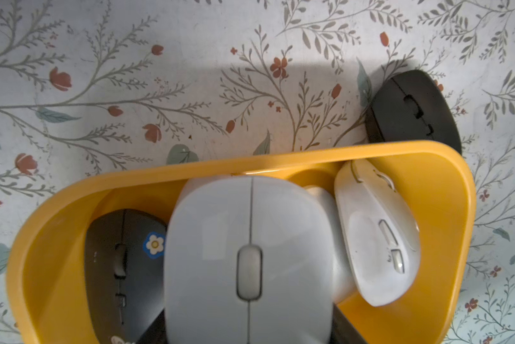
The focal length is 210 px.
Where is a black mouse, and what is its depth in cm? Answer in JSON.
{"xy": [408, 112], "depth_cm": 15.3}
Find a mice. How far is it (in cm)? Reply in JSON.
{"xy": [380, 229], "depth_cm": 12.3}
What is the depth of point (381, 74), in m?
0.164
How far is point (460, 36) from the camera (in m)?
0.170
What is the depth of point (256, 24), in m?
0.139
